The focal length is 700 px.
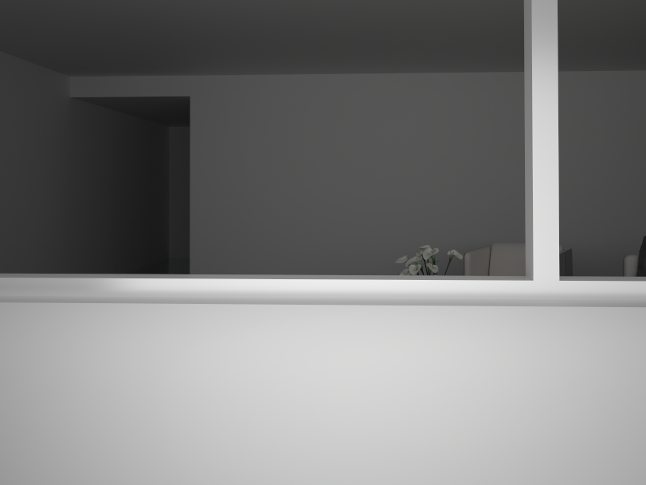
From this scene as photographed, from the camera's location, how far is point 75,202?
325 inches

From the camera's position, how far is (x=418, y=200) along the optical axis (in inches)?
309

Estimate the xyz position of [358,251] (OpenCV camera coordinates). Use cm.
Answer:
(40, 10, 794)

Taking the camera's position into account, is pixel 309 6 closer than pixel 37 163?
Yes

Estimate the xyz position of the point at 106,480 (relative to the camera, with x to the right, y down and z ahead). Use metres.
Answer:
(-0.80, 0.87, 2.69)

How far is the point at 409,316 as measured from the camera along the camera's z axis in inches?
101

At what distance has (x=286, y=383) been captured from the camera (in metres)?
2.61

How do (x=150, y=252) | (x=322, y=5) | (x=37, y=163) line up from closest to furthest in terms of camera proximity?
(x=322, y=5) → (x=37, y=163) → (x=150, y=252)

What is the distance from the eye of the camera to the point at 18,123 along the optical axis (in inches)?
270

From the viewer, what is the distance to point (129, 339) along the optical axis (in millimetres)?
2638

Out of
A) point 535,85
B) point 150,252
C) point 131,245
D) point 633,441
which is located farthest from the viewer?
point 150,252

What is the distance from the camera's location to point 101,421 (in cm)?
267

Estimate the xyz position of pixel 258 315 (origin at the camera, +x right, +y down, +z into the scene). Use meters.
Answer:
(-0.24, 0.26, 2.60)

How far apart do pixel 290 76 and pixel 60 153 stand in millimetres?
2710

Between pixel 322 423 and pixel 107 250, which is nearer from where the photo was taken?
pixel 322 423

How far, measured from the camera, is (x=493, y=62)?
7.08 m

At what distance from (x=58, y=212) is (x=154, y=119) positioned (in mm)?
3246

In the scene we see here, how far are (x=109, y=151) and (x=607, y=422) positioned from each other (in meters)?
7.97

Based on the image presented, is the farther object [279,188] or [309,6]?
[279,188]

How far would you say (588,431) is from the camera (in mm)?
2552

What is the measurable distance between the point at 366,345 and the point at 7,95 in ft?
17.9

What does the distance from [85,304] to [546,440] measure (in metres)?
1.74

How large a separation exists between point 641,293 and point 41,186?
659 cm
